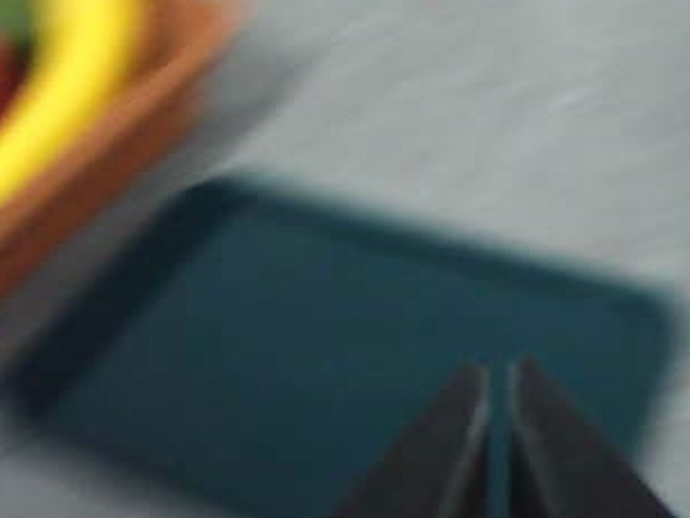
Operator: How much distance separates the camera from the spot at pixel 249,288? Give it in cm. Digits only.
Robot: 49.6
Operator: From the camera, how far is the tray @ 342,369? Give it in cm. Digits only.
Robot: 45.3
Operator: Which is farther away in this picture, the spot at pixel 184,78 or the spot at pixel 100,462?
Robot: spot at pixel 184,78
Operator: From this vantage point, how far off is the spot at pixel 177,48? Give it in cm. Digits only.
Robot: 59.0
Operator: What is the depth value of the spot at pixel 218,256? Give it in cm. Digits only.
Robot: 51.4
